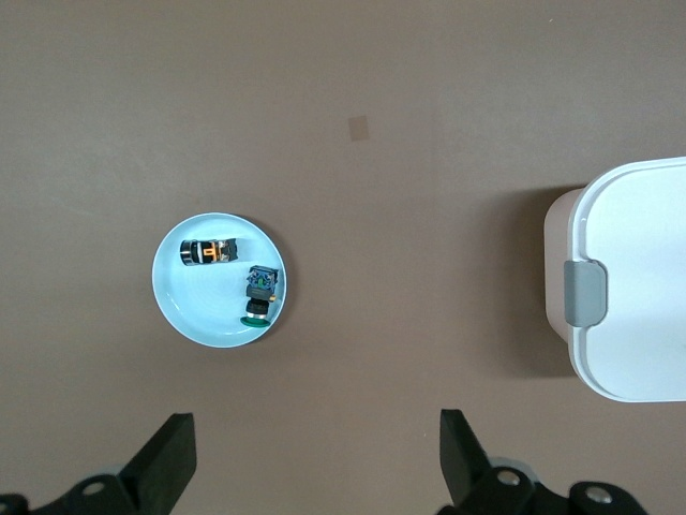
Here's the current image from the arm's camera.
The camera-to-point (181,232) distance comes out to 56 cm.
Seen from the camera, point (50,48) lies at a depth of 55 cm.
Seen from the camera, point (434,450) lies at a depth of 59 cm.
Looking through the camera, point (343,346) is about 58 cm away.
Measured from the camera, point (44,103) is 56 cm away.
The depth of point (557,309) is 47 cm.
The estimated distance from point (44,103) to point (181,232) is 25 cm.
